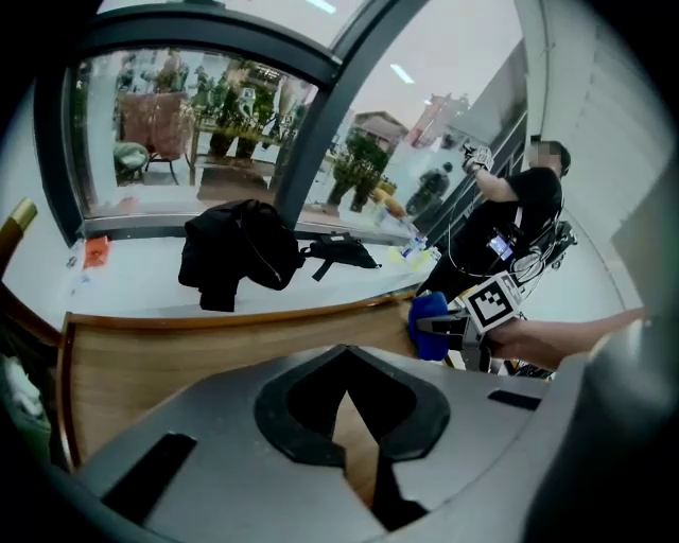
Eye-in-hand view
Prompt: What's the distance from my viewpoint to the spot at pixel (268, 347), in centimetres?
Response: 17.9 cm

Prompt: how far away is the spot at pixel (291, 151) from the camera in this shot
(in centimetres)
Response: 47.6 cm

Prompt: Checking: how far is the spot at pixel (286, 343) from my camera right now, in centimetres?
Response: 19.4 cm

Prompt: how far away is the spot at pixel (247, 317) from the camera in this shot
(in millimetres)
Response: 177 mm

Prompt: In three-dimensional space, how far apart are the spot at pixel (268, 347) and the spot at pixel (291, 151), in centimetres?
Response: 60.1 cm

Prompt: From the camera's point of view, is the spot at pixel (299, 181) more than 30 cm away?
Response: Yes

